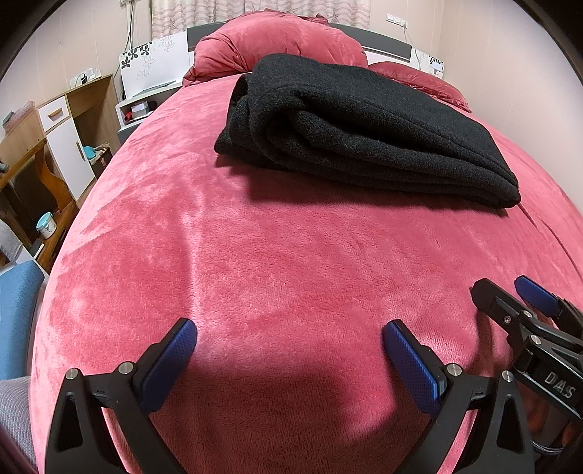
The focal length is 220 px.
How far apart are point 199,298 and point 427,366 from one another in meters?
0.119

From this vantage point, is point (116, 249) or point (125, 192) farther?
point (125, 192)

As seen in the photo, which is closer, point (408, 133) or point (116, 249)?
point (408, 133)

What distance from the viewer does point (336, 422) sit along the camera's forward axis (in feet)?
0.266

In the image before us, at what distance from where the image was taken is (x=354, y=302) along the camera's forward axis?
0.119 m

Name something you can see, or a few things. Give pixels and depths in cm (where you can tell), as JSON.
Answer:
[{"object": "pants", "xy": [364, 127], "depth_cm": 11.6}, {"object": "wooden cabinet", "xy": [69, 134]}]

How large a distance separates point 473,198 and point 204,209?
10.41 inches

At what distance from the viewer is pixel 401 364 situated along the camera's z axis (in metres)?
0.085

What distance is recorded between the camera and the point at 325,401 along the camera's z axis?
8.8cm

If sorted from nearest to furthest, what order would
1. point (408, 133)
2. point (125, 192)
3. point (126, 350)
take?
point (126, 350) → point (408, 133) → point (125, 192)

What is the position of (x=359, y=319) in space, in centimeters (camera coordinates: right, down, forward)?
(3.7, 3.5, 11.3)

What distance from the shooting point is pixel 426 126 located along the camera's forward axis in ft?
0.384

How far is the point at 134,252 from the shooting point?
13.9 centimetres

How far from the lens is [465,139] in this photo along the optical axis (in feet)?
0.425

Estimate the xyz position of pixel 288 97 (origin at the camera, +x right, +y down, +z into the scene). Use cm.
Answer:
(-0.1, -8.5, 10.1)

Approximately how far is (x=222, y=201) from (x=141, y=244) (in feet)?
0.236

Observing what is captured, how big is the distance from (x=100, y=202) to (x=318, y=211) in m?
0.240

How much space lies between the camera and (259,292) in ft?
0.402
